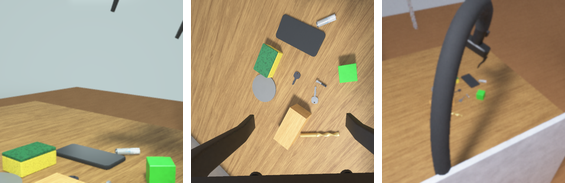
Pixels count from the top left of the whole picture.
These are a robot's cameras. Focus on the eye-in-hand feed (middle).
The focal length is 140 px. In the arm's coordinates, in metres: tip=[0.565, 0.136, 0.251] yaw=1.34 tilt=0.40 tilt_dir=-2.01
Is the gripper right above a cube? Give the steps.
Cube: at (347, 73)
Spot straight below the gripper: (335, 90)
Error right in the picture ~ 0.032 m
Error up in the picture ~ 0.046 m
Picture right, in the arm's axes = (cos(yaw), sin(yaw)) = (cos(1.34), sin(1.34)) = (0.229, 0.973)
Picture up, in the arm's axes = (-sin(yaw), cos(yaw)) = (-0.973, 0.229)
Move = error right * picture right + error up * picture up = 0.032 * (0.229, 0.973) + 0.046 * (-0.973, 0.229) = (-0.037, 0.042) m
Goal = tip + move = (0.565, 0.136) + (-0.037, 0.042) = (0.528, 0.178) m
Length of the move = sqrt((-0.037)**2 + 0.042**2) = 0.056 m
Lined up (within 0.02 m)? 0.056 >= 0.02, so no
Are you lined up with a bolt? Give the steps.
Bolt: at (320, 83)
Spot straight below the gripper: (335, 90)
Error right in the picture ~ -0.041 m
Error up in the picture ~ 0.019 m
Picture right, in the arm's axes = (cos(yaw), sin(yaw)) = (cos(1.34), sin(1.34)) = (0.229, 0.973)
Picture up, in the arm's axes = (-sin(yaw), cos(yaw)) = (-0.973, 0.229)
Move = error right * picture right + error up * picture up = -0.041 * (0.229, 0.973) + 0.019 * (-0.973, 0.229) = (-0.028, -0.036) m
Goal = tip + move = (0.565, 0.136) + (-0.028, -0.036) = (0.537, 0.100) m
Length of the move = sqrt((-0.028)**2 + (-0.036)**2) = 0.046 m
Lined up (within 0.02 m)? 0.046 >= 0.02, so no
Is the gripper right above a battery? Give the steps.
Battery: at (326, 20)
Spot straight below the gripper: (335, 90)
Error right in the picture ~ -0.027 m
Error up in the picture ~ 0.176 m
Picture right, in the arm's axes = (cos(yaw), sin(yaw)) = (cos(1.34), sin(1.34)) = (0.229, 0.973)
Picture up, in the arm's axes = (-sin(yaw), cos(yaw)) = (-0.973, 0.229)
Move = error right * picture right + error up * picture up = -0.027 * (0.229, 0.973) + 0.176 * (-0.973, 0.229) = (-0.177, 0.014) m
Goal = tip + move = (0.565, 0.136) + (-0.177, 0.014) = (0.388, 0.150) m
Length of the move = sqrt((-0.177)**2 + 0.014**2) = 0.178 m
Lined up (within 0.02 m)? 0.178 >= 0.02, so no
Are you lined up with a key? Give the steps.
Key: at (314, 97)
Spot straight below the gripper: (335, 90)
Error right in the picture ~ -0.060 m
Error up in the picture ~ -0.025 m
Picture right, in the arm's axes = (cos(yaw), sin(yaw)) = (cos(1.34), sin(1.34)) = (0.229, 0.973)
Picture up, in the arm's axes = (-sin(yaw), cos(yaw)) = (-0.973, 0.229)
Move = error right * picture right + error up * picture up = -0.060 * (0.229, 0.973) + (-0.025) * (-0.973, 0.229) = (0.011, -0.064) m
Goal = tip + move = (0.565, 0.136) + (0.011, -0.064) = (0.576, 0.072) m
Length of the move = sqrt(0.011**2 + (-0.064)**2) = 0.065 m
Lined up (within 0.02 m)? 0.065 >= 0.02, so no
